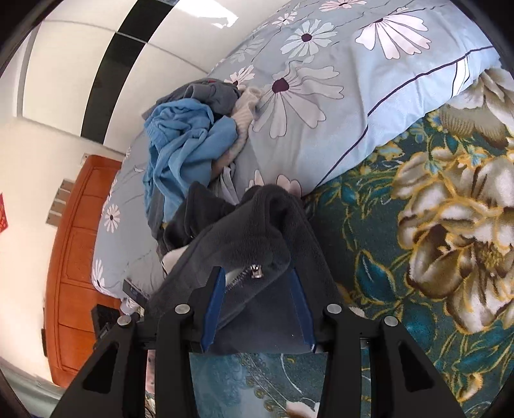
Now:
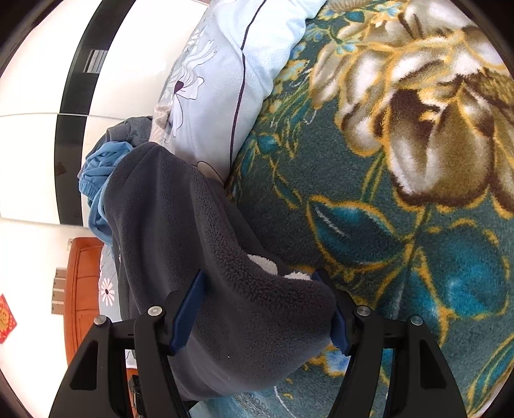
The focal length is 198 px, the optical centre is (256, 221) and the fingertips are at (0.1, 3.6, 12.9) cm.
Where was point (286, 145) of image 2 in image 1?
[362, 207]
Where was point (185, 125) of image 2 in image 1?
[289, 140]
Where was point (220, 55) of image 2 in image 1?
[347, 104]
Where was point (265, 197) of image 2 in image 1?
[333, 231]
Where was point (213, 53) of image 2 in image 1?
[340, 94]
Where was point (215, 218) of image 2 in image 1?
[318, 249]
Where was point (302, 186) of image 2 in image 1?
[361, 240]
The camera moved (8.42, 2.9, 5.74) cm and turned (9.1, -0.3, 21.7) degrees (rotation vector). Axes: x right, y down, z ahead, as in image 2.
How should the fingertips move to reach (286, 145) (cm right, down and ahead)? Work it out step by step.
Match in image 1: (362, 207)
Lens distortion: too large to triangulate
Depth: about 13.6 cm
Right of the camera: about 2.2 cm
Down from the camera: about -5.5 cm
From the fingertips = (right, down, depth) - fingertips = (2.2, -5.5, 13.6) - (0.1, 3.6, 12.9) = (2.1, -9.1, 0.7) cm
Between the fingers? no
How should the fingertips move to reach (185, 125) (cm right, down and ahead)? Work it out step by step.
Match in image 1: (289, 140)
Lens distortion: too large to triangulate
Depth: about 17.8 cm
Right of the camera: about -7.3 cm
Down from the camera: about -9.9 cm
From the fingertips = (right, down, depth) - fingertips = (-7.3, -9.9, 17.8) - (0.1, 3.6, 12.9) = (-7.4, -13.5, 4.9) cm
Between the fingers? no
